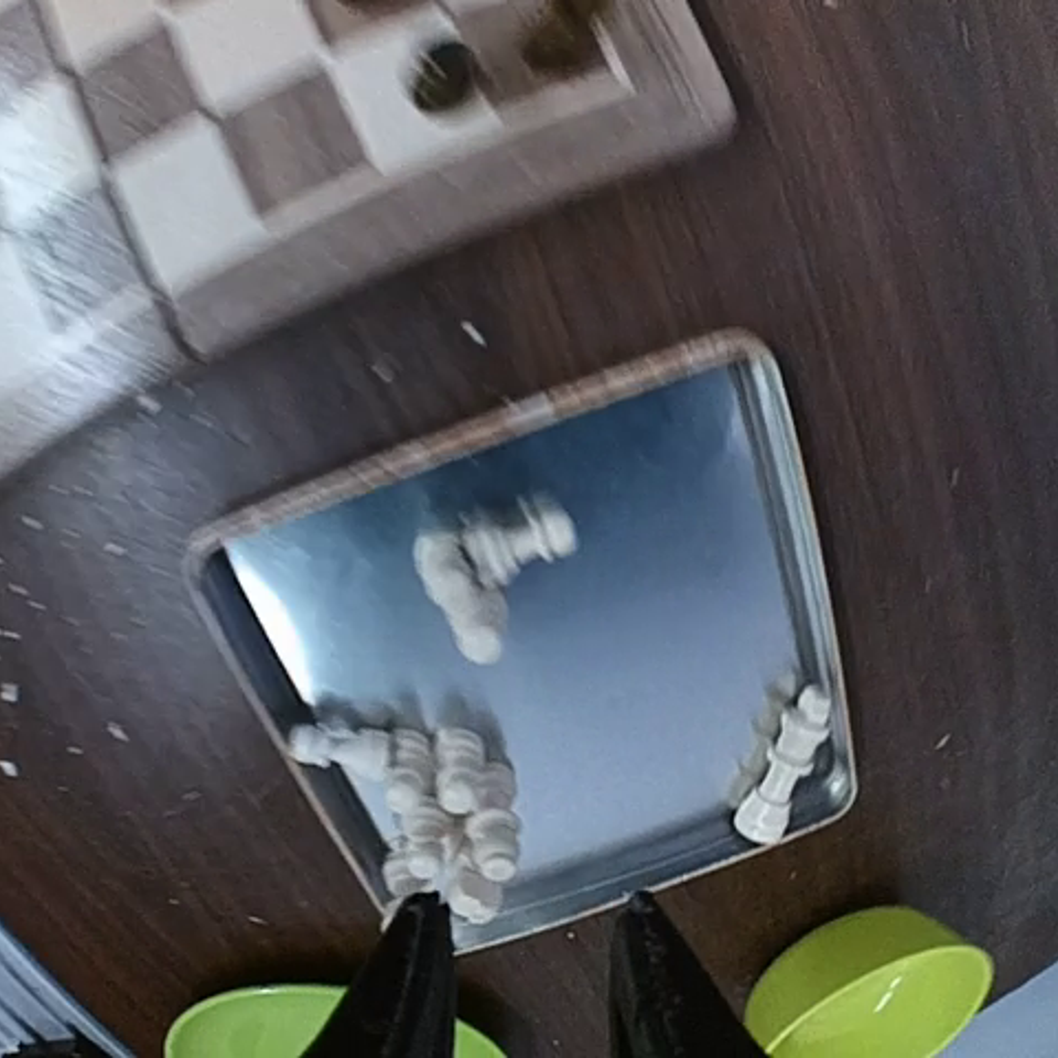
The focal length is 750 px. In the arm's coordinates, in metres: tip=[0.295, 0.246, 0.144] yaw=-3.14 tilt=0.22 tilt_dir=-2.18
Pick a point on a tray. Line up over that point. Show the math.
Tray: pixel (651, 640)
Spot straight below the gripper: (477, 650)
Error right in the image ≈ 0.054 m
Error up in the image ≈ -0.011 m
Image right, in the arm's axes = (cos(yaw), sin(yaw)) = (cos(-3.14), sin(-3.14)) = (-1.000, -0.002)
Image up, in the arm's axes = (-sin(yaw), cos(yaw)) = (0.002, -1.000)
Move = error right × image right + error up × image up = 0.054 × (-1.000, -0.002) + (-0.011) × (0.002, -1.000) = (-0.054, 0.011) m
New position = tip + move = (0.295, 0.246) + (-0.054, 0.011) = (0.241, 0.257) m
Length of the move = √((-0.054)² + 0.011²) = 0.055 m
Lined up before moving (within 0.02 m)? 0.055 ≥ 0.02, so no
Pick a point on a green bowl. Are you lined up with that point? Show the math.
Green bowl: pixel (920, 997)
Spot straight below the gripper: (477, 650)
Error right in the image ≈ 0.193 m
Error up in the image ≈ -0.198 m
Image right, in the arm's axes = (cos(yaw), sin(yaw)) = (cos(-3.14), sin(-3.14)) = (-1.000, -0.002)
Image up, in the arm's axes = (-sin(yaw), cos(yaw)) = (0.002, -1.000)
Move = error right × image right + error up × image up = 0.193 × (-1.000, -0.002) + (-0.198) × (0.002, -1.000) = (-0.193, 0.198) m
New position = tip + move = (0.295, 0.246) + (-0.193, 0.198) = (0.102, 0.444) m
Length of the move = √((-0.193)² + 0.198²) = 0.277 m
Lined up (within 0.02 m)? 0.277 ≥ 0.02, so no
